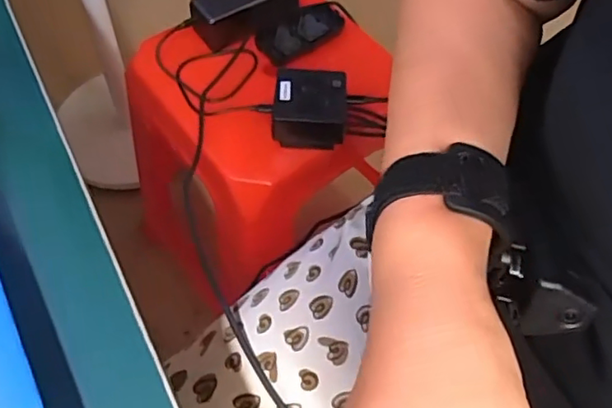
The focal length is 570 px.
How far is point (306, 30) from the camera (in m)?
0.702
